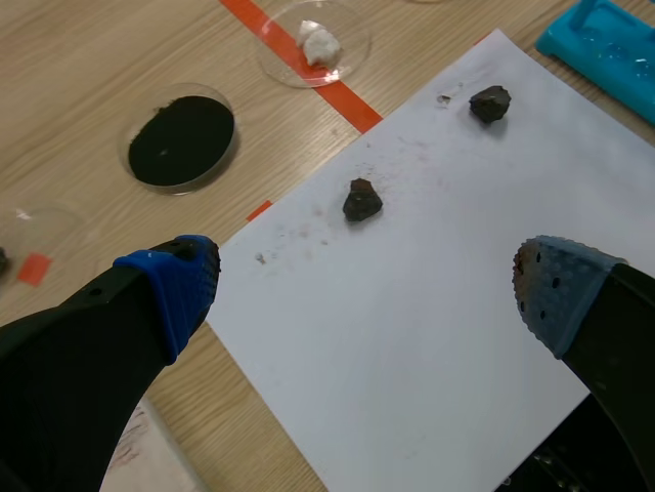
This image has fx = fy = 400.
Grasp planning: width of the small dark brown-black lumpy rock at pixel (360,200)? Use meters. About 0.022 meters across.
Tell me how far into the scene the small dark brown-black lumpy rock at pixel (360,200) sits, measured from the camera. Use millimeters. Maybe 256 millimeters.
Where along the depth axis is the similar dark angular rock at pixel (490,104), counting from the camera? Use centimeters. The depth is 27.2 centimeters.
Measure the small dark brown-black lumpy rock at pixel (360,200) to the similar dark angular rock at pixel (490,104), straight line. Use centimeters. About 11.3 centimeters apart.
